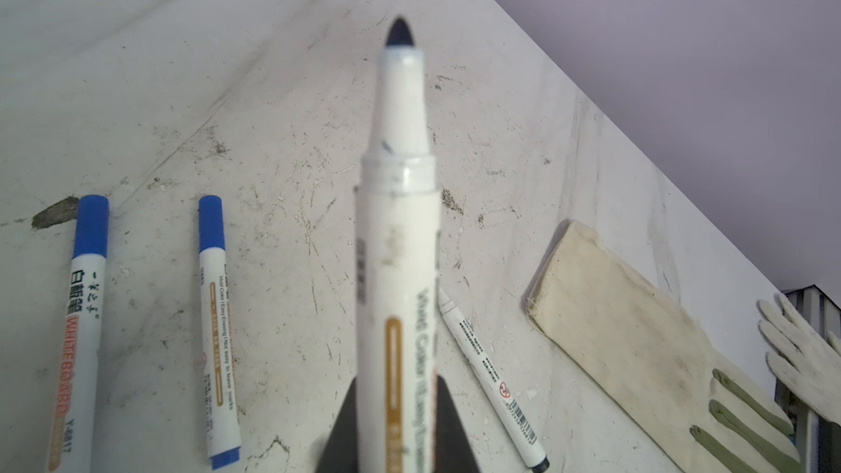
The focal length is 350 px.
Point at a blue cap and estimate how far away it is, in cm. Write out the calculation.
Pixel: (94, 207)
Opposite edges: (89, 253), (94, 195)
Apparent span = √((94 - 89)² + (253 - 195)²) = 58 px
Actual span ≈ 3.2 cm
Distance = focal length × actual span / apparent span = 350 × 3.2 / 58 = 19.3 cm
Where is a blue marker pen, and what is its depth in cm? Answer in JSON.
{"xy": [216, 331], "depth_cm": 18.6}
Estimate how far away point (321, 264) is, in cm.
24.0
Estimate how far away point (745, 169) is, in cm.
47.7
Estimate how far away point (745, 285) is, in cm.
42.0
